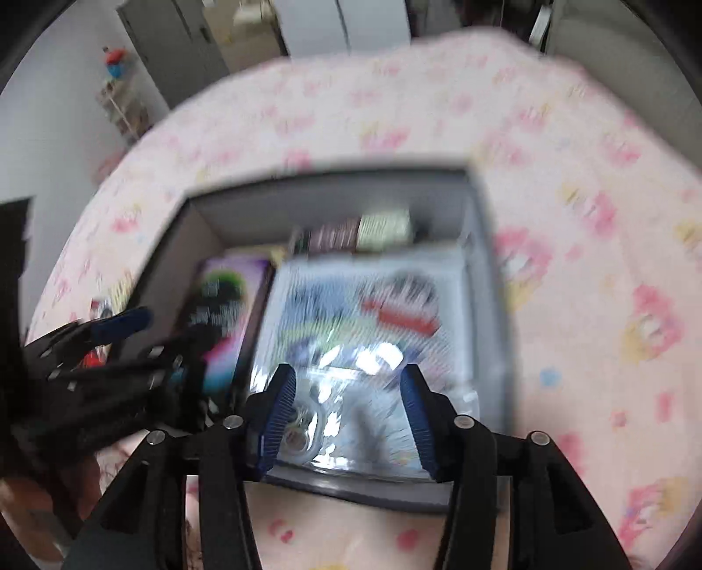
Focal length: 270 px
Input: Give the depth of the white glossy packet at (x=373, y=316) relative to the camera. Roughly is fine. Write numbers in words.
Output: Eight inches
Input: From this vantage point, how far off is the spot at (x=274, y=414)? Roughly is fine. Write numbers in words.
Output: Three inches
Input: So how far away from us is the spot at (x=305, y=73) in this picture? Roughly is fine. Write numbers in words.
Output: Twenty-five inches
